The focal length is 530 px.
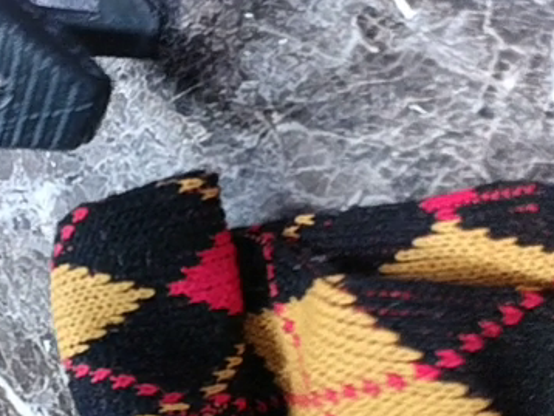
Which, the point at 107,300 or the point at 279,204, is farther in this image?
the point at 279,204

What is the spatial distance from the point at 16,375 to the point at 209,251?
0.11 meters

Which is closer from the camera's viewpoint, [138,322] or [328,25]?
[138,322]

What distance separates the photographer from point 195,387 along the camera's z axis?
0.07m

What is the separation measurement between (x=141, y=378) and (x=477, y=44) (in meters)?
0.08

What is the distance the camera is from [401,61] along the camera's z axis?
8.9 centimetres

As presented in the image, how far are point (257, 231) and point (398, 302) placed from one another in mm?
36

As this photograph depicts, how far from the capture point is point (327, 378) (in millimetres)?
69

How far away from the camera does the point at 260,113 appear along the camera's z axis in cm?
10.5

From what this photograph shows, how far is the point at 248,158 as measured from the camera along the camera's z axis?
0.11 meters

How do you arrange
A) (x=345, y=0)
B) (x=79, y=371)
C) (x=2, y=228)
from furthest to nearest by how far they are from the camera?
(x=2, y=228), (x=345, y=0), (x=79, y=371)

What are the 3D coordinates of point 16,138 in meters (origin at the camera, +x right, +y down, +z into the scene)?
(-0.044, -0.013, 0.082)

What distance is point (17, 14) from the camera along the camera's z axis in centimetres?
7.0

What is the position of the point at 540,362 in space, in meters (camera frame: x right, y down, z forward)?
(0.033, 0.018, 0.058)

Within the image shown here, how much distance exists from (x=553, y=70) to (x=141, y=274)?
7.2 centimetres

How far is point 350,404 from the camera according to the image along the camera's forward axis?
66 mm

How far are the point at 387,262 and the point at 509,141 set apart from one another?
28mm

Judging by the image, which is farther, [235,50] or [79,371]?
[235,50]

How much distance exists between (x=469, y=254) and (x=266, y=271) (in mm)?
33

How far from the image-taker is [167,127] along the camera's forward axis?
0.12 metres

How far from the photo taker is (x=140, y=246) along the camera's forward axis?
0.255ft

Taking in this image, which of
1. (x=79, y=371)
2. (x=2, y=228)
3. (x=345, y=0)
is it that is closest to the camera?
(x=79, y=371)

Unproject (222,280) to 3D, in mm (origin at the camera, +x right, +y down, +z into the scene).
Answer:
(-9, 11, 82)
